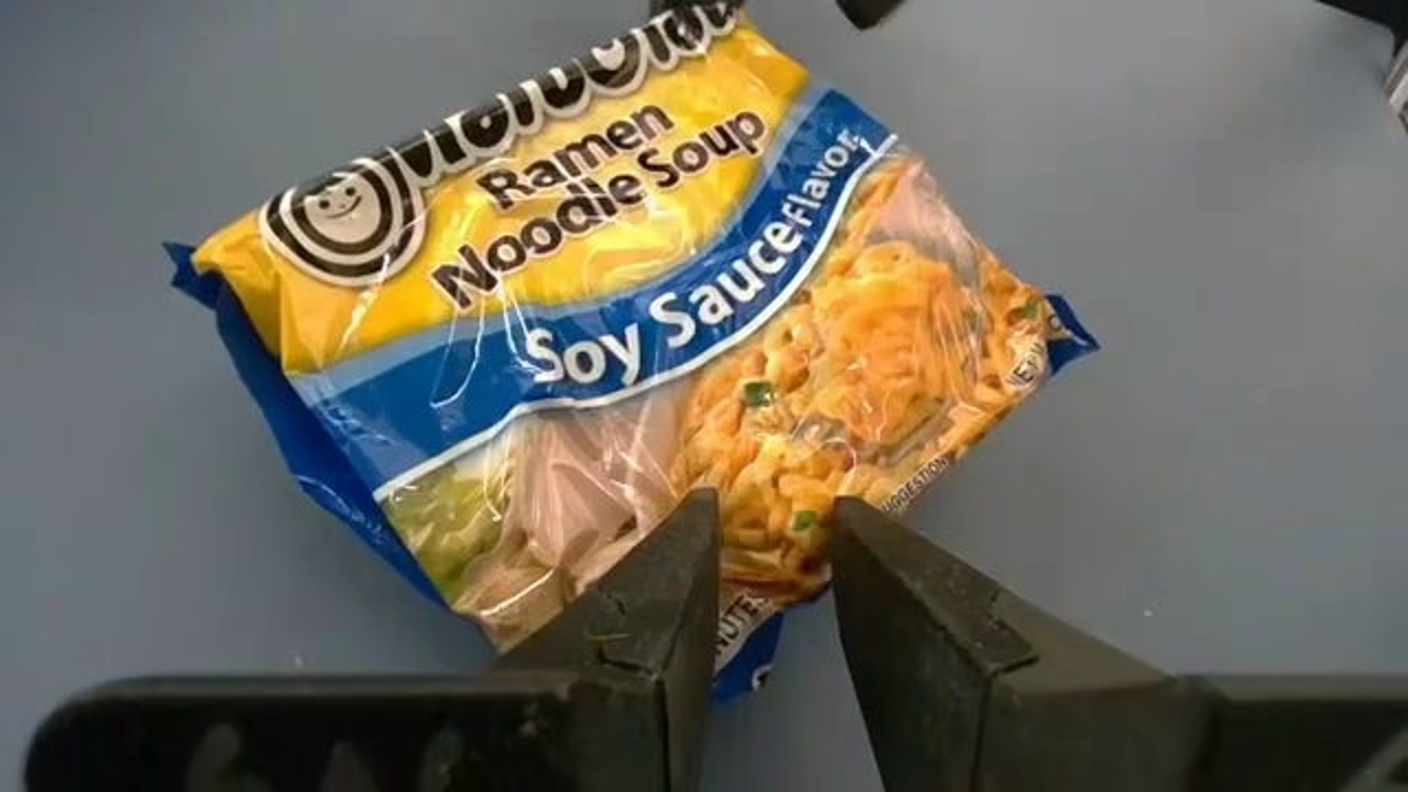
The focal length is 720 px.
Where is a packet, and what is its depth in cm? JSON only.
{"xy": [643, 293], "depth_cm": 10.3}
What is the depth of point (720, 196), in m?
0.111
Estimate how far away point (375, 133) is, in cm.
15.5
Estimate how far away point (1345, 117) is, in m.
0.244
